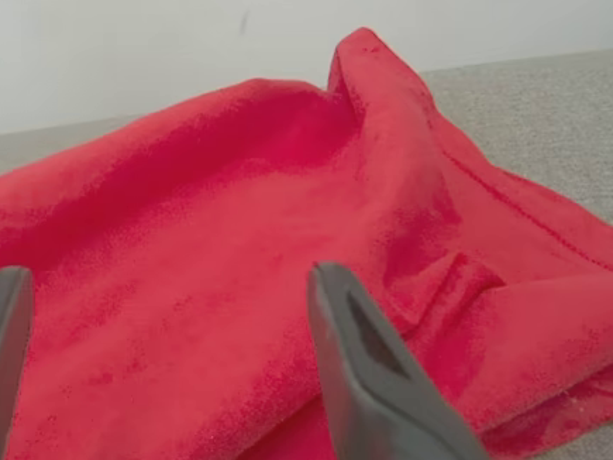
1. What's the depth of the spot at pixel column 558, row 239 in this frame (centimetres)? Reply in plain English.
The spot at pixel column 558, row 239 appears at a camera distance of 23.2 cm.
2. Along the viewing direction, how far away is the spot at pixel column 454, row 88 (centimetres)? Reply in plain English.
In camera coordinates, the spot at pixel column 454, row 88 has a depth of 37.0 cm.
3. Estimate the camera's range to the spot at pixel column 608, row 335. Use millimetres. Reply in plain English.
The spot at pixel column 608, row 335 sits 172 mm from the camera.
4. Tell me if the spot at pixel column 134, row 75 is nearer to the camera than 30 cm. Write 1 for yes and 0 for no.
0
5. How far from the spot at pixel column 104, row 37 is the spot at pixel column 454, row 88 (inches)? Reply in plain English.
Going straight from the spot at pixel column 454, row 88 to the spot at pixel column 104, row 37 covers 12.1 in.
